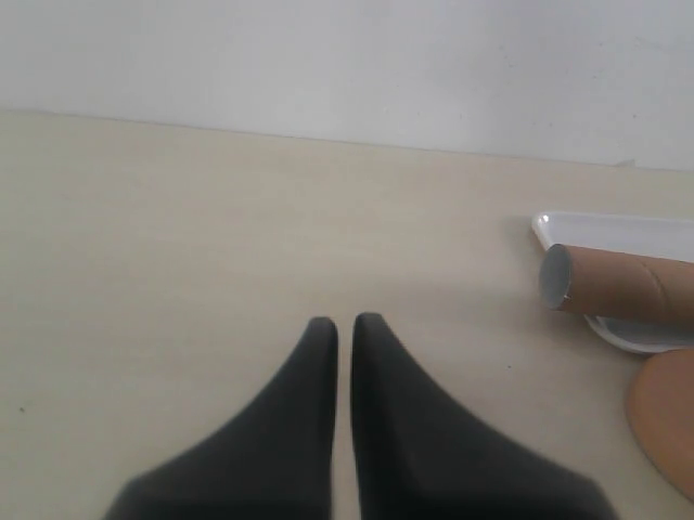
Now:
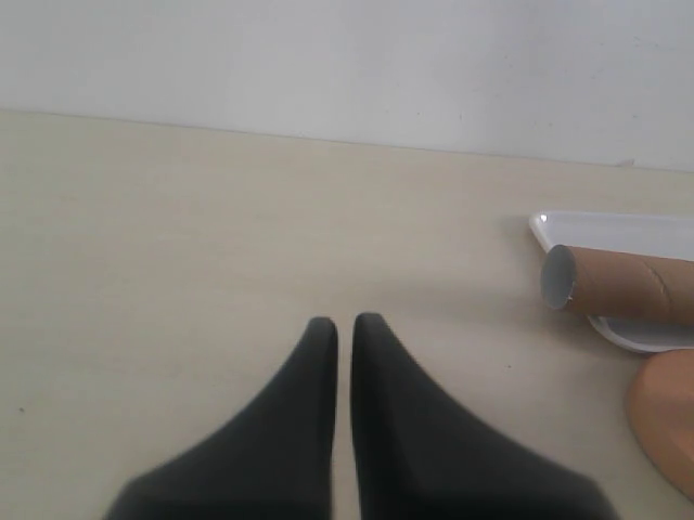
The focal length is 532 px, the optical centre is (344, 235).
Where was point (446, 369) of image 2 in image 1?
[445, 370]
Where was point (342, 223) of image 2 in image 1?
[342, 224]
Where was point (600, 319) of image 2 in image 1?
[597, 319]
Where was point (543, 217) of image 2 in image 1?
[545, 217]
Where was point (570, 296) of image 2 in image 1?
[570, 296]
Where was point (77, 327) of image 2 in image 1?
[78, 327]
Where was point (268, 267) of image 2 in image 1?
[268, 267]
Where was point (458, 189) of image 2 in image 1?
[458, 189]
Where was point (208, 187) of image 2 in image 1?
[209, 188]
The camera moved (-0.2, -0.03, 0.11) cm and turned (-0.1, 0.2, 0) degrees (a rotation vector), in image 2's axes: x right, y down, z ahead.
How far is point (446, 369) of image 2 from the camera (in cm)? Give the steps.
Same point in image 1: (445, 370)
Lens distortion: small
Without the rotation = (445, 370) rotated by (0.1, -0.2, 0) degrees = (443, 369)
Parallax in x = 443 − 446 = -3 px, too small to triangulate
Estimated depth ≈ 36.2 cm
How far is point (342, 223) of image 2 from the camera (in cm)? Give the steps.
Same point in image 1: (342, 224)
Lens distortion: small
Without the rotation = (342, 224) rotated by (0.1, -0.2, 0) degrees = (340, 223)
Parallax in x = 340 − 342 = -2 px, too small to triangulate
Estimated depth ≈ 51.4 cm
